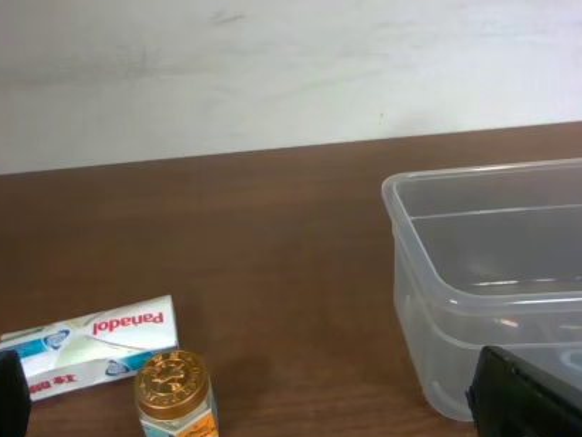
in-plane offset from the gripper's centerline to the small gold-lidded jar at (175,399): left 4.0 centimetres, down 11.7 centimetres
